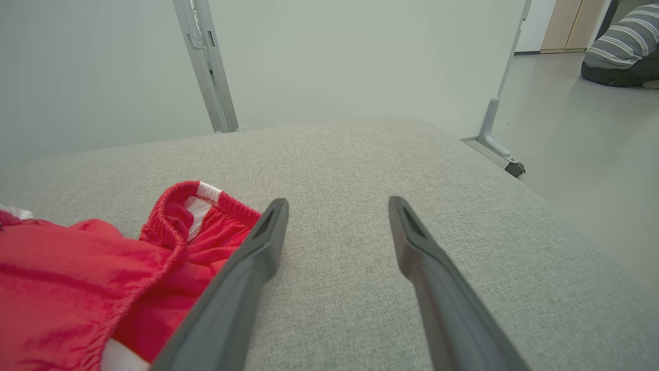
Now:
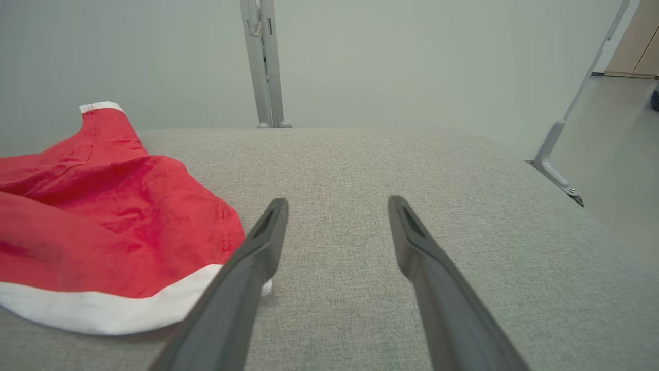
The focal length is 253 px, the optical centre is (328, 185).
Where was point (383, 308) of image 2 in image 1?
[315, 261]
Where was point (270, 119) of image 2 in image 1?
[224, 126]
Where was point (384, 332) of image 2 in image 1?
[315, 278]
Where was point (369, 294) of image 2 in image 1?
[304, 252]
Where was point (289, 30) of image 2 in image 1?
[230, 40]
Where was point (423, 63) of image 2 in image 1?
[362, 59]
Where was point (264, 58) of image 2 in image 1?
[211, 71]
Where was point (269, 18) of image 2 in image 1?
[209, 31]
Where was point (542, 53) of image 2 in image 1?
[467, 39]
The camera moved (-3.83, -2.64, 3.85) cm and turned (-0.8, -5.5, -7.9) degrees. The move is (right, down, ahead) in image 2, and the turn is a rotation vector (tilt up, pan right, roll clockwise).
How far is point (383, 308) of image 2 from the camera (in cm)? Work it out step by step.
Match in image 1: (315, 261)
Lens distortion: small
Corrected for the turn = (315, 261) rotated by (0.8, 5.5, 7.9) degrees = (329, 256)
Parallax in x = 329 − 383 = -54 px
Pixels from centre = 329 − 328 = 1 px
Depth = (focal length × move right − pixels from centre × move ahead) / parallax = (253 × (-3.83) − 1 × 3.85) / (-54) = (-968.99 − 3.85) / (-54) = -972.84 / (-54) = 18.0 cm
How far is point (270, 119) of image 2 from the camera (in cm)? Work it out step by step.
Match in image 1: (224, 126)
Lens distortion: small
Corrected for the turn = (224, 126) rotated by (0.8, 5.5, 7.9) degrees = (260, 113)
Parallax in x = 260 − 270 = -10 px
Pixels from centre = 260 − 328 = -68 px
Depth = (focal length × move right − pixels from centre × move ahead) / parallax = (253 × (-3.83) − (-68) × 3.85) / (-10) = (-968.99 − (-261.8)) / (-10) = -707.19 / (-10) = 70.7 cm
